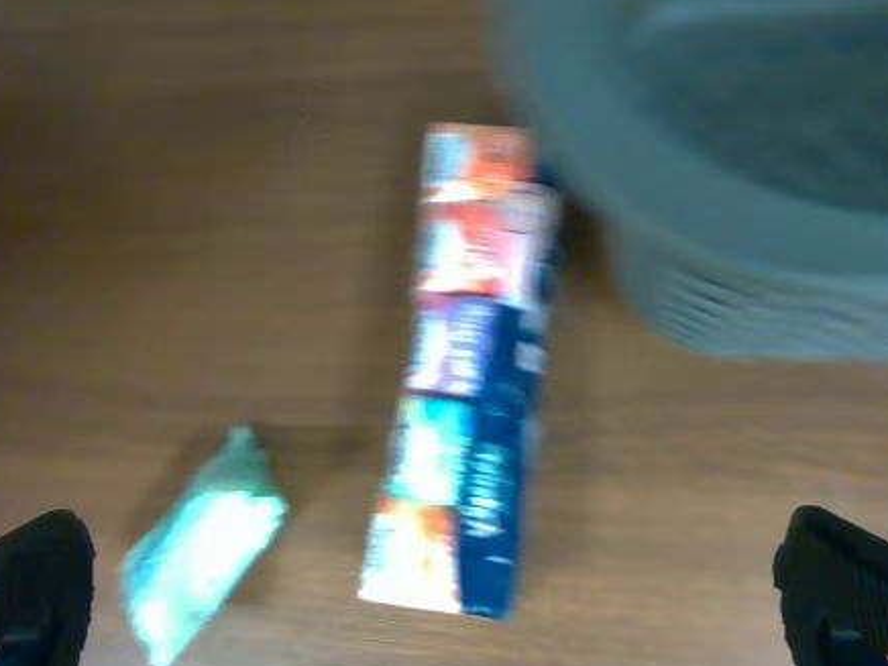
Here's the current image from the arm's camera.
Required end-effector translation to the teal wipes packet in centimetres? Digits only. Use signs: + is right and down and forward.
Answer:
-15.2, 21.2, 19.3
